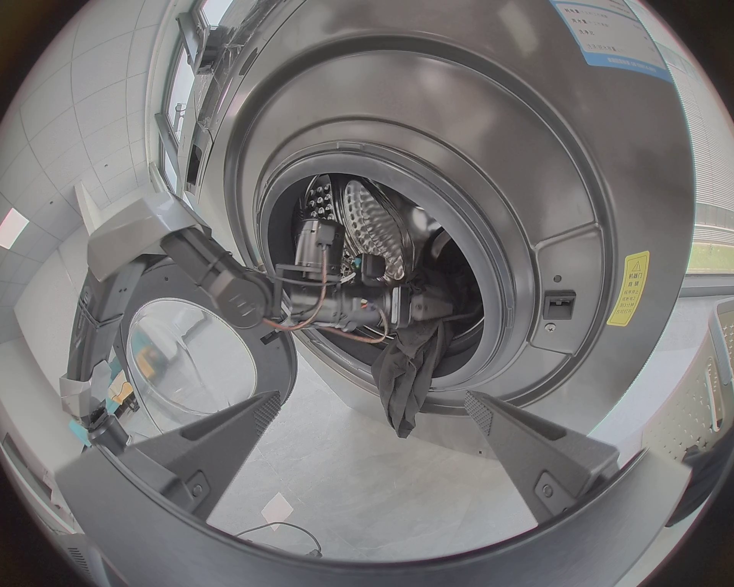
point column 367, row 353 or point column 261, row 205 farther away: point column 367, row 353
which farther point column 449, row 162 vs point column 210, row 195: point column 210, row 195
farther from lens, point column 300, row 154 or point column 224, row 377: point column 224, row 377
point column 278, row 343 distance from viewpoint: 34.8 cm
